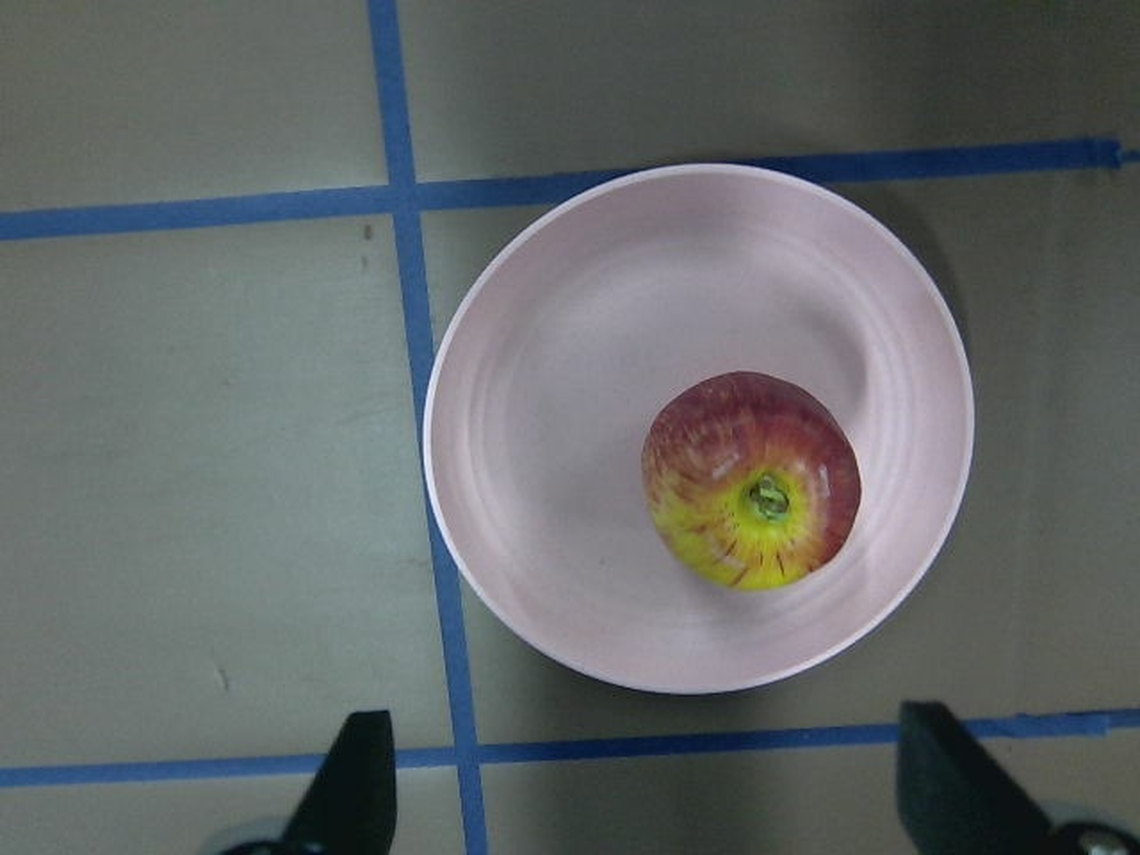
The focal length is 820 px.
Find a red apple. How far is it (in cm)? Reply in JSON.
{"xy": [754, 481], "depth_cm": 25.6}
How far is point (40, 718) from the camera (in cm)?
36.3
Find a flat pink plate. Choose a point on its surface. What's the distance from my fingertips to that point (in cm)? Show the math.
Where the fingertips would meet: pixel (638, 726), depth ≈ 16.0 cm
Flat pink plate: pixel (535, 412), depth ≈ 31.7 cm
Ahead = object depth − fingertip depth = 31.7 − 16.0 = 15.7 cm
Right of the fingertips ≈ -2.8 cm
Down from the fingertips ≈ -6.4 cm
Total distance = √(ahead² + right² + down²) = √(15.7² + (-2.8)² + (-6.4)²) = 17.2 cm
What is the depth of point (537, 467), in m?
0.323
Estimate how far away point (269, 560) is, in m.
0.341
